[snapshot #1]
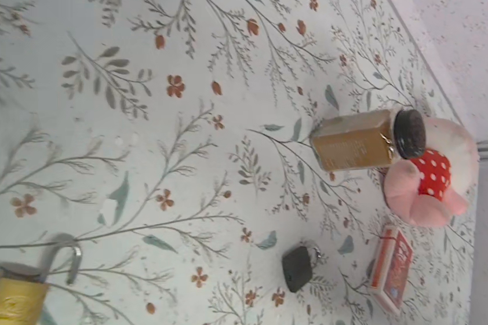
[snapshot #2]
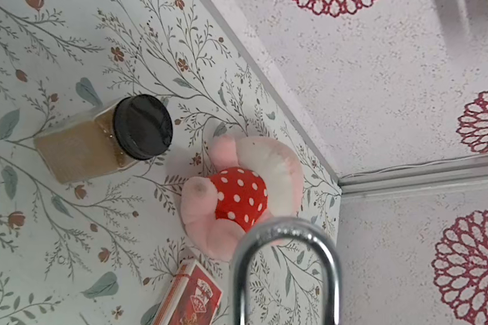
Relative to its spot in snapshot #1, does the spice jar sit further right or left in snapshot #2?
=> Left.
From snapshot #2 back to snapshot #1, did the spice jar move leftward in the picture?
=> No.
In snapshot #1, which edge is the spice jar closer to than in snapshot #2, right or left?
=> Right.
